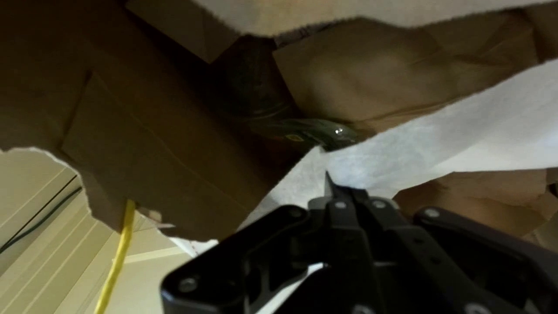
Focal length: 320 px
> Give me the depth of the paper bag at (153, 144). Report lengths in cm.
14.1 centimeters.
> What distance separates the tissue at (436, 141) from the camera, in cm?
15.9 centimeters.
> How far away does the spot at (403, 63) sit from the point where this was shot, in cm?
21.4 centimeters.
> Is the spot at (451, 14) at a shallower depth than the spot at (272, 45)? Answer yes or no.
Yes.
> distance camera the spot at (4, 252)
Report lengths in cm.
88.3 centimeters.
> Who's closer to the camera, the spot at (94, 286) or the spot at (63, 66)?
The spot at (63, 66).
